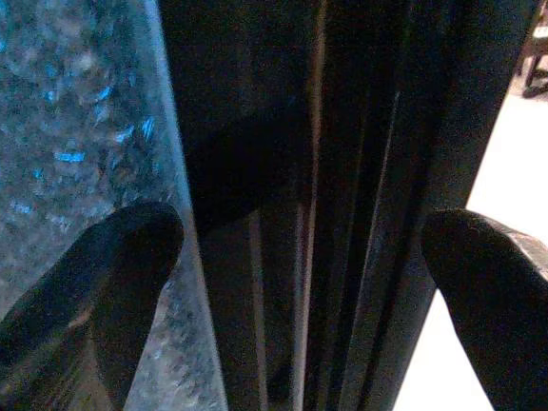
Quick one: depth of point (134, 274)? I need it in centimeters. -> Roughly 7.3 centimeters
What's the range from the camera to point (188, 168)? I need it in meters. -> Roughly 0.095 meters
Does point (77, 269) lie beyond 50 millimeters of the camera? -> Yes
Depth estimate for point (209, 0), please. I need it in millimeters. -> Roughly 78 millimeters
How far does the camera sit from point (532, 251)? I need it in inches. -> Roughly 2.7 inches
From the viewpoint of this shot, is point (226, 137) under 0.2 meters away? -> Yes
